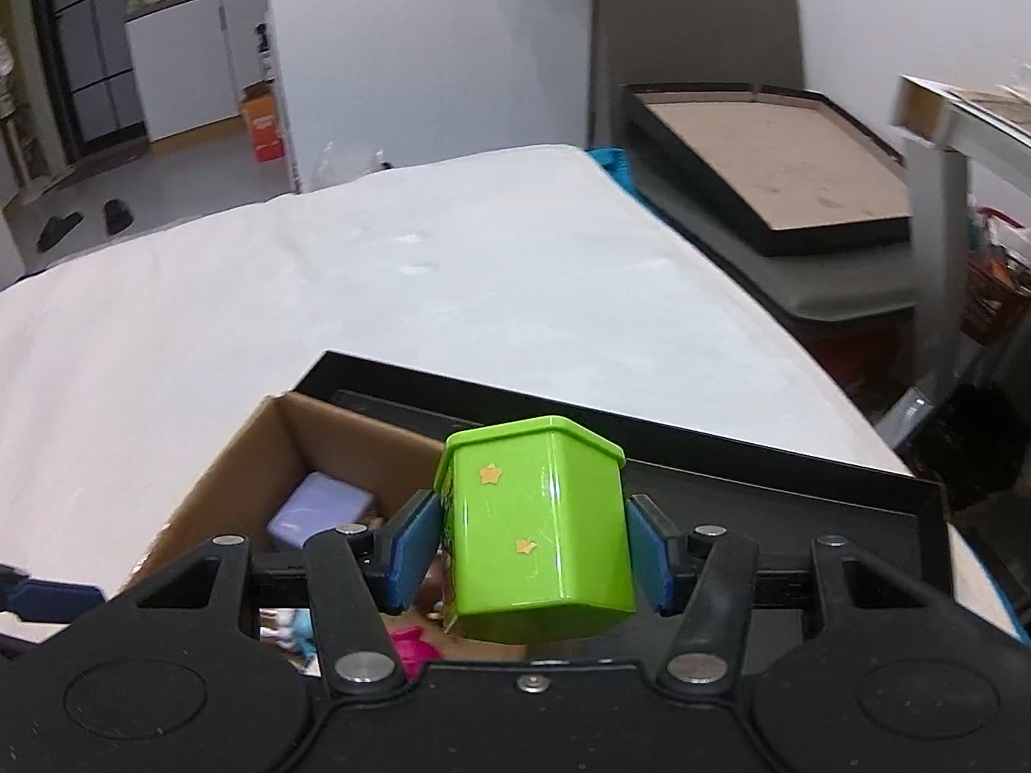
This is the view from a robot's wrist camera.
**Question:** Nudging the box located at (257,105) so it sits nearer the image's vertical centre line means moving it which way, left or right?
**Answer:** right

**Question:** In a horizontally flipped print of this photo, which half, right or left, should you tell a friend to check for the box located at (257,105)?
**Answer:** right

